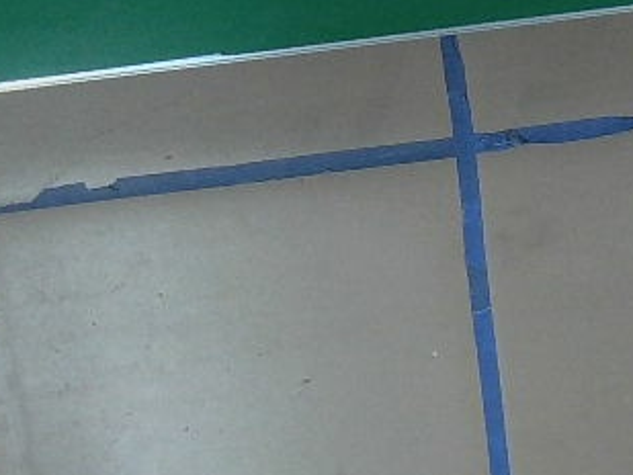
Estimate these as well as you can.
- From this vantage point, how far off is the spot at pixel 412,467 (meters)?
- Its depth is about 0.49 meters.
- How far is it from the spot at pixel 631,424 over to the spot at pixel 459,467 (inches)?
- Around 4 inches.
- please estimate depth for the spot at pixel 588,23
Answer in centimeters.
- Looks like 46 centimeters.
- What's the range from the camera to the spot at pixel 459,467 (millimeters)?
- Somewhere near 487 millimeters.
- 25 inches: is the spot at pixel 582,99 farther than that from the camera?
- no
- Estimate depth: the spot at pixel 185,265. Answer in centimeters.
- Looks like 49 centimeters.
